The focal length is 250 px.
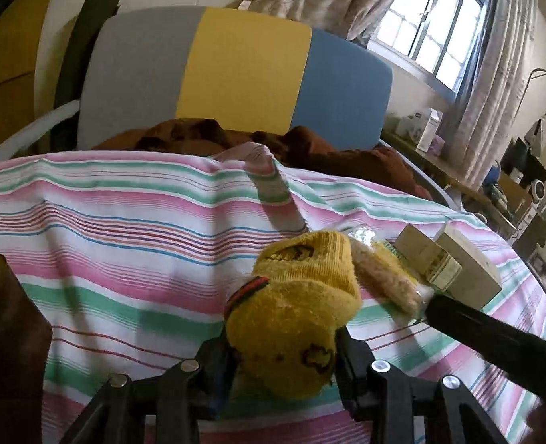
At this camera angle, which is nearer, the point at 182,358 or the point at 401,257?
the point at 182,358

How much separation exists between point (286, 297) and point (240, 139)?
0.663m

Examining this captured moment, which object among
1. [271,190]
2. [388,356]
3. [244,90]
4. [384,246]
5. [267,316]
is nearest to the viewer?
[267,316]

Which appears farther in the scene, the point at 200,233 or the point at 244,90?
the point at 244,90

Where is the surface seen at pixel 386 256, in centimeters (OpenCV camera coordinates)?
(9.4, 2.7, 18.7)

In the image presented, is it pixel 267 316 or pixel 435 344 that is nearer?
pixel 267 316

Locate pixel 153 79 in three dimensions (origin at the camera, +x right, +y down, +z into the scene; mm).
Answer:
(-374, -459, 614)

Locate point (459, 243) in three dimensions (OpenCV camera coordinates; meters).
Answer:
(0.190, 0.016, 0.199)

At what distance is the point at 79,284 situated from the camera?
0.340ft

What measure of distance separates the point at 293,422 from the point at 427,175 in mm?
1026

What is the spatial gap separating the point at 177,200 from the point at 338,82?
0.783 meters

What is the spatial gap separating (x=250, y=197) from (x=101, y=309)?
16.3 cm

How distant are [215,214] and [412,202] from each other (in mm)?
316

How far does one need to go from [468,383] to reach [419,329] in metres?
0.070

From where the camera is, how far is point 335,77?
0.736 metres

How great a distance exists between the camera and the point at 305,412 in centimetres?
8.9

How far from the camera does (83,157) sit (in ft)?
0.754

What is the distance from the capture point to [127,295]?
0.116 metres

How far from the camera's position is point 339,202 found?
0.912 ft

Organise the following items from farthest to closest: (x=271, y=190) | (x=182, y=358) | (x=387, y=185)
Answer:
(x=387, y=185), (x=271, y=190), (x=182, y=358)

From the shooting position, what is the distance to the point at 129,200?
0.614 ft

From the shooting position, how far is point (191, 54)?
0.608 meters

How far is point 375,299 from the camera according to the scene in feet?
0.552
